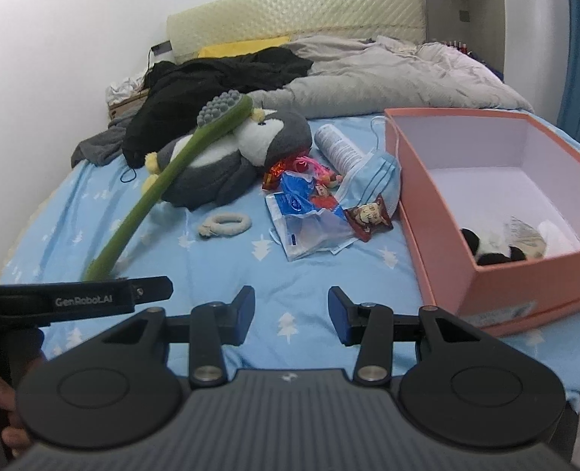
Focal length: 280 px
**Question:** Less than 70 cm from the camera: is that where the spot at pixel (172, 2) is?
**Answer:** no

